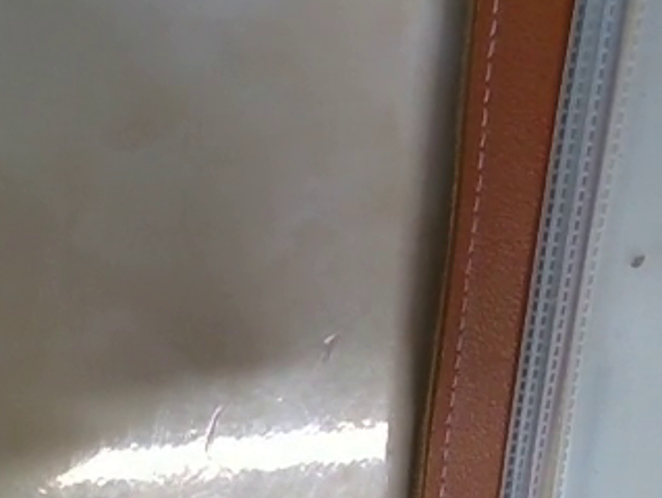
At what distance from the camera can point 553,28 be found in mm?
111

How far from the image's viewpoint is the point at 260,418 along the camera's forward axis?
0.12 metres

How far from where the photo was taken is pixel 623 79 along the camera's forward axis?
11.1 centimetres

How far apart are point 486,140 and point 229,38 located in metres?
0.04

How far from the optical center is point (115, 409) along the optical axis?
0.11m

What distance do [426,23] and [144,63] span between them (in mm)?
39

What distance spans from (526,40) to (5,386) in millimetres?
82

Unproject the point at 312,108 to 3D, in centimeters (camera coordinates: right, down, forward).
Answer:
(-0.2, -1.9, 10.9)

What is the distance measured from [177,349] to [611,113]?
0.07 metres

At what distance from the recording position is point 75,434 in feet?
0.35

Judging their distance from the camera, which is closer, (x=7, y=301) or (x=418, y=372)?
(x=7, y=301)

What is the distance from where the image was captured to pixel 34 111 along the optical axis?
96mm

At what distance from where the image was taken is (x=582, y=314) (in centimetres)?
11.9

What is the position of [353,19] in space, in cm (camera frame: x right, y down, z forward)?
(0.3, -3.0, 10.8)

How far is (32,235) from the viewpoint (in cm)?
9.9

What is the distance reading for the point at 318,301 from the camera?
0.12 metres

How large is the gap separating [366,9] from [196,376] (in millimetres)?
54

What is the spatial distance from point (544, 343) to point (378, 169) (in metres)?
0.04

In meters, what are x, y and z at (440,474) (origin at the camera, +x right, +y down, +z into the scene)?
(0.017, 0.034, 0.124)

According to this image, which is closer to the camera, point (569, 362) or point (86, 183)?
point (86, 183)

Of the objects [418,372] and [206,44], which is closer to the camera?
[206,44]
